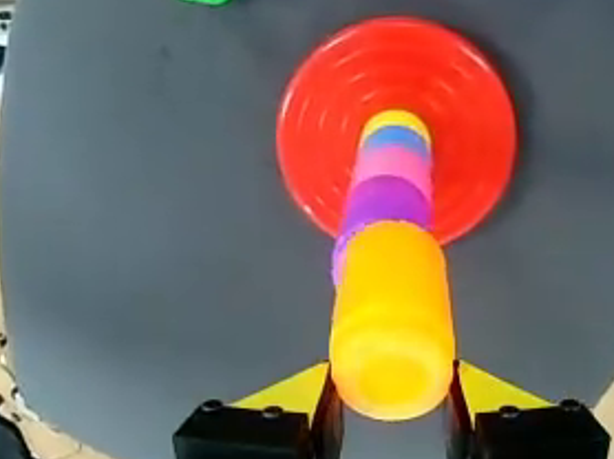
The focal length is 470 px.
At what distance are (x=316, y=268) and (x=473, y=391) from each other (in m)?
0.298

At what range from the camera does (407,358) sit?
3.89 inches

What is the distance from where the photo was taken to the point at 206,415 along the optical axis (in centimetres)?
9.1

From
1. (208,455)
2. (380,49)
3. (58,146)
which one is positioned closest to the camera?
(208,455)

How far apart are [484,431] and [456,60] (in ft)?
0.850

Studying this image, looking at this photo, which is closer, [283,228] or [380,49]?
[380,49]

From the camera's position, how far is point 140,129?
0.380 meters

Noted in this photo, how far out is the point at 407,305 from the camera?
10.6cm

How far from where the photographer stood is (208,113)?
0.360m

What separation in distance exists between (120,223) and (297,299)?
0.183m

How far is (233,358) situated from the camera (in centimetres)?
45.9

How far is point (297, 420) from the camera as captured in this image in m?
0.089

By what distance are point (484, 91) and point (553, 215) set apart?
11.9 cm

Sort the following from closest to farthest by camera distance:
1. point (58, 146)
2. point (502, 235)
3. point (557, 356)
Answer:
1. point (502, 235)
2. point (557, 356)
3. point (58, 146)

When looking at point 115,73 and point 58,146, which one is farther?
point 58,146

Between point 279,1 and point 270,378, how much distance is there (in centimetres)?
34.7

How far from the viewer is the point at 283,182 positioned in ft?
1.207

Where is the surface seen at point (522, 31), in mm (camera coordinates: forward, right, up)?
(280, 146, 139)

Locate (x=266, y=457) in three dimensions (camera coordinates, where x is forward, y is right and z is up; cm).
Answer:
(7.9, -0.9, -4.2)

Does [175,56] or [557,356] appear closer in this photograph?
[175,56]

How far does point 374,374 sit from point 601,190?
11.97 inches

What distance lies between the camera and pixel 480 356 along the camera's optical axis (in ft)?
1.295

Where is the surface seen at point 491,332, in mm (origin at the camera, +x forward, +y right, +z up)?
(381, 158, -93)
